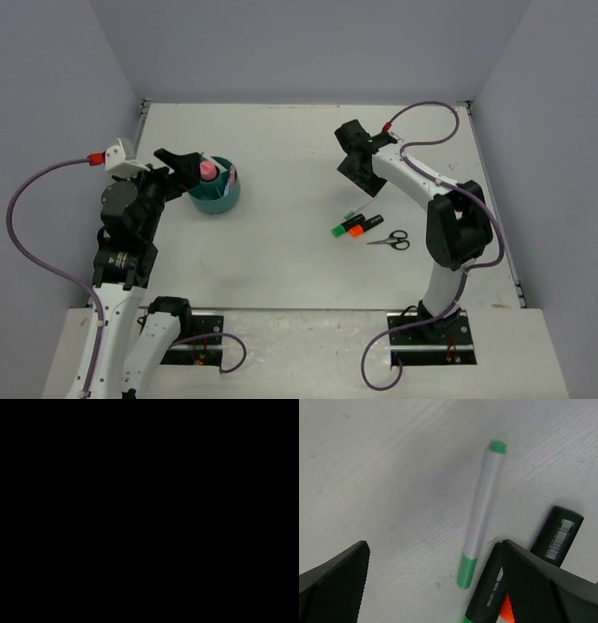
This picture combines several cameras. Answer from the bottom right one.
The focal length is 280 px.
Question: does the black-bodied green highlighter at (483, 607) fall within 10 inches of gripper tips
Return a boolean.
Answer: True

